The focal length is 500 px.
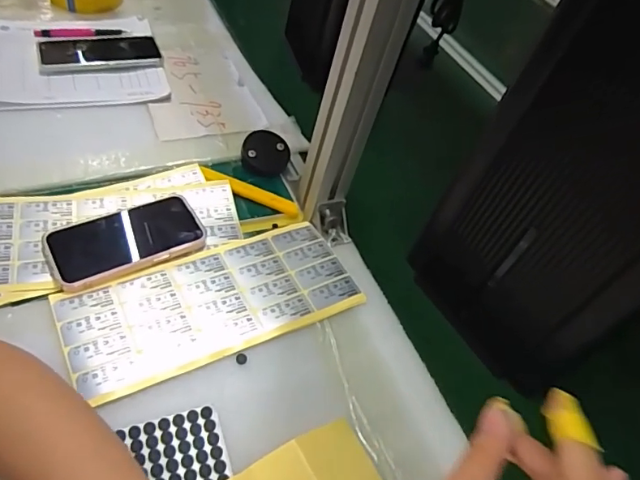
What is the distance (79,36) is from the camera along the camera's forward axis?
0.710 metres

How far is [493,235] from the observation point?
0.469m

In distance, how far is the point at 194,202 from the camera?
54.6cm

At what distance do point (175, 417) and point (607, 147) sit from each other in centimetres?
38.7

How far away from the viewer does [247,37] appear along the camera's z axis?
1.032 m

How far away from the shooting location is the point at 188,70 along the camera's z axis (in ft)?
2.330

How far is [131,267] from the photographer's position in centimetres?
46.7

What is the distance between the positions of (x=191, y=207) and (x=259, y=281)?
0.119 meters

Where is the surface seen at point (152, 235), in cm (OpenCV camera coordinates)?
(-17.1, -0.4, 49.2)

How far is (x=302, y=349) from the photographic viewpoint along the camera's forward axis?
0.459 meters

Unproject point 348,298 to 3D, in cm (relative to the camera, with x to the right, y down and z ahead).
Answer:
(2.8, 5.9, 50.2)

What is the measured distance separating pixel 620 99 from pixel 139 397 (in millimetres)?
423

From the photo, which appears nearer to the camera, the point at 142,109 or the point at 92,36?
the point at 142,109

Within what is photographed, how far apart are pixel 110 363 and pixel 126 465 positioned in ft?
0.392

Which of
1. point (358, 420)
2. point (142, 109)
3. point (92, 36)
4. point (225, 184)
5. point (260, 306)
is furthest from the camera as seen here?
point (92, 36)

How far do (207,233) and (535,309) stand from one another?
0.323m

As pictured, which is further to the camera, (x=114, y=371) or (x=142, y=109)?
(x=142, y=109)

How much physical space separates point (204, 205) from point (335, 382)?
9.58 inches

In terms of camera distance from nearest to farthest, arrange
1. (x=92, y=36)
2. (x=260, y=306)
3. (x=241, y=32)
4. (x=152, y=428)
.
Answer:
(x=152, y=428) < (x=260, y=306) < (x=92, y=36) < (x=241, y=32)

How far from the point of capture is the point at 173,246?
0.495 m

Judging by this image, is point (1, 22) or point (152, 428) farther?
point (1, 22)

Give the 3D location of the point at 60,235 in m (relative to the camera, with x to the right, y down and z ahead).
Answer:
(-0.256, -0.004, 0.472)

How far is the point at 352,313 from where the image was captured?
0.495 meters
